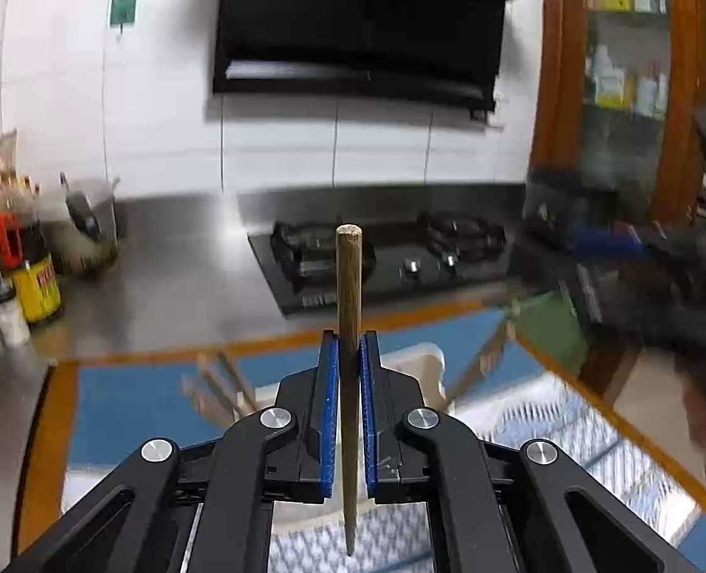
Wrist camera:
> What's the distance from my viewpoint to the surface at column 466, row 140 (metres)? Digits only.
1.24
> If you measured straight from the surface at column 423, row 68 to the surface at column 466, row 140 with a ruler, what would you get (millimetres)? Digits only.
340
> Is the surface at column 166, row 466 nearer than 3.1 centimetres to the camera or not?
No.
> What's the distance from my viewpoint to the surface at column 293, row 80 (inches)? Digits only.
35
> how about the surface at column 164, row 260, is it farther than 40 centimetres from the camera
Yes.
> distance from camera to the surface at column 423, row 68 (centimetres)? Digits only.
99
